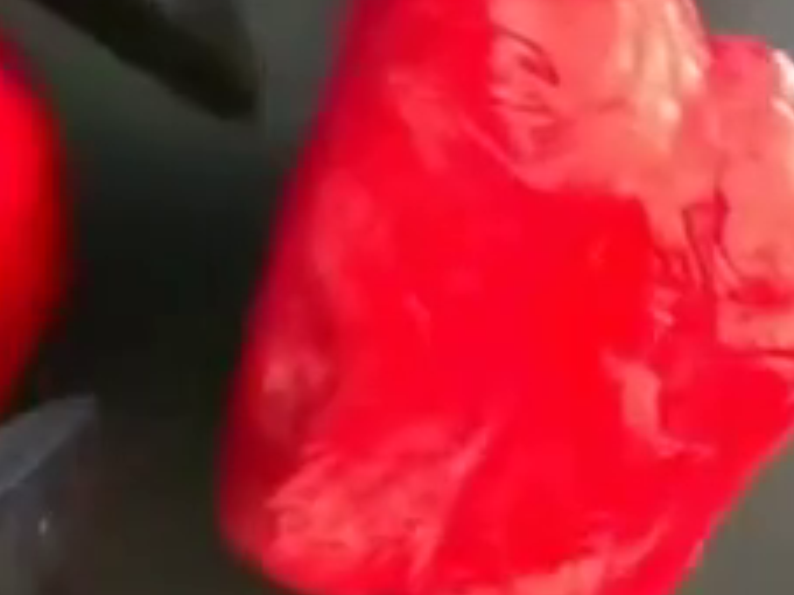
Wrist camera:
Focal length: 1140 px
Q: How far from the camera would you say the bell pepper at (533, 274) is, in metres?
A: Around 0.097 metres.
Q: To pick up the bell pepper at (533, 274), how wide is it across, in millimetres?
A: Around 63 millimetres.
